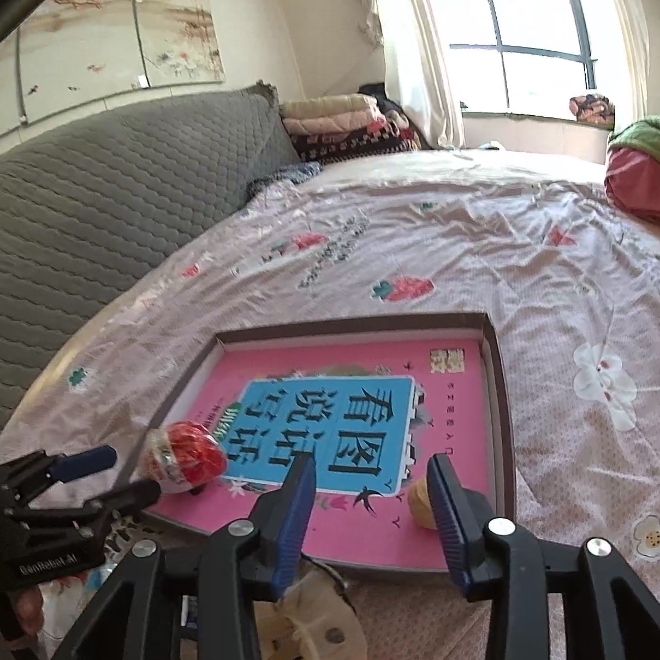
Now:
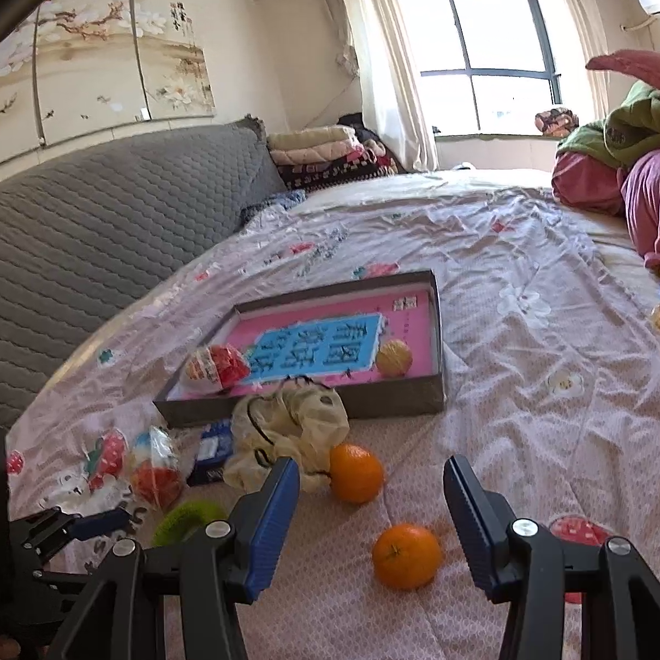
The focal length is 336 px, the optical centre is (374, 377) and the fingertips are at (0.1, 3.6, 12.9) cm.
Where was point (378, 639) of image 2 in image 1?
out of view
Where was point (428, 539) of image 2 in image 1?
out of view
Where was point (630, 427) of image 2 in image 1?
out of view
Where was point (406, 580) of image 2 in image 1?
out of view
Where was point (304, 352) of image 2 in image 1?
[303, 438]
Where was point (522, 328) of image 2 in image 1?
[609, 433]
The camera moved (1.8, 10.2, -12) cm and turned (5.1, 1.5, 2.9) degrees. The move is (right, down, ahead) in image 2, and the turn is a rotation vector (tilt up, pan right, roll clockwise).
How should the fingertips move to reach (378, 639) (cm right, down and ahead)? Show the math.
Same point in image 1: out of view, so can't triangulate
Estimated depth: about 13.9 cm
Right of the camera: about 0.2 cm
Down from the camera: about 14.0 cm
Offset = (right, down, depth) - fingertips = (0.2, 14.0, 13.9) - (0.1, 3.6, 12.9) = (0.1, 10.4, 1.0) cm
Is that point where the fingertips would close? no
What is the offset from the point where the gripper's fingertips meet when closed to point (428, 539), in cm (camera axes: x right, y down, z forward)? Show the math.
Same point in image 1: out of view, so can't triangulate
Estimated depth: about 16.8 cm
Right of the camera: about 3.0 cm
Down from the camera: about 8.9 cm
Offset = (right, down, depth) - fingertips = (3.0, 8.9, 16.8) - (0.1, 3.6, 12.9) = (2.9, 5.3, 3.9) cm
Is that point where the fingertips would close? no
